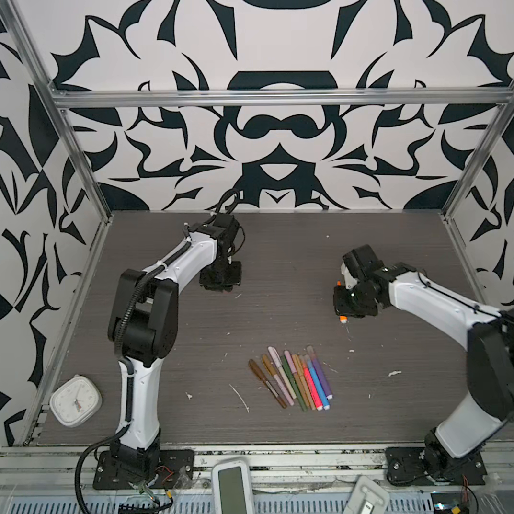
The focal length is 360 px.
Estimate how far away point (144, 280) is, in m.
0.58
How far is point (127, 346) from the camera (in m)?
0.57
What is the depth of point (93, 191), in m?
1.17
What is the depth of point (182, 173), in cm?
114.9
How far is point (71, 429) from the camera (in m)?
0.79
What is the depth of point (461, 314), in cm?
52.4
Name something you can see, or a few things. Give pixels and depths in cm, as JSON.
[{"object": "blue highlighter pen", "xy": [325, 406], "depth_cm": 82.4}, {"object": "purple highlighter pen", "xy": [312, 355], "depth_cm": 89.8}, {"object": "white tablet device", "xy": [234, 494], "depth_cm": 68.7}, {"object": "red highlighter pen", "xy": [304, 366], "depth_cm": 88.2}, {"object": "white square timer", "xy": [76, 402], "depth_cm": 80.8}]
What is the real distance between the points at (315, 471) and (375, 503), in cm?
12.4
